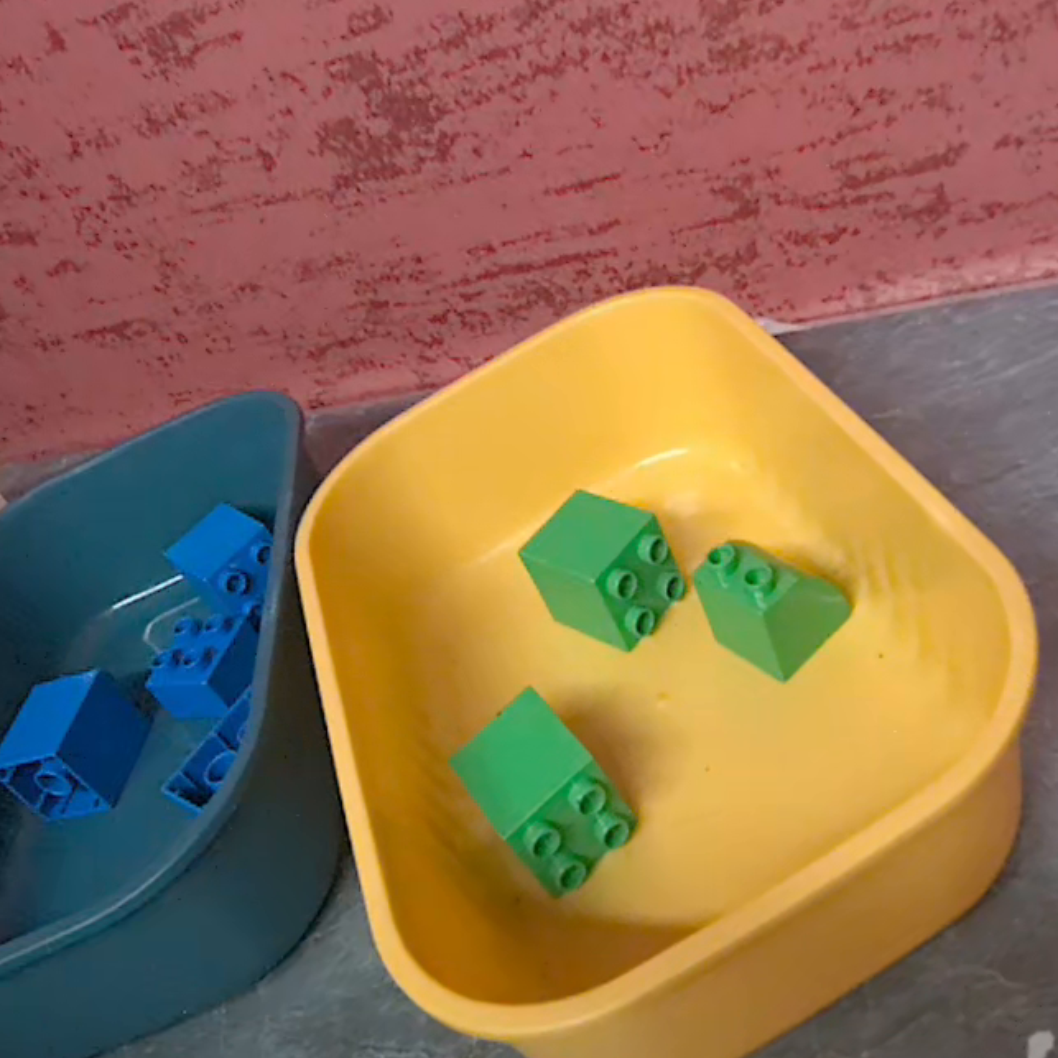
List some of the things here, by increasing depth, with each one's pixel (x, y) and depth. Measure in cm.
- green toy block: [527, 774], 30.6 cm
- green toy block: [772, 614], 32.1 cm
- green toy block: [604, 568], 35.0 cm
- blue toy block: [208, 665], 41.7 cm
- blue toy block: [229, 555], 44.3 cm

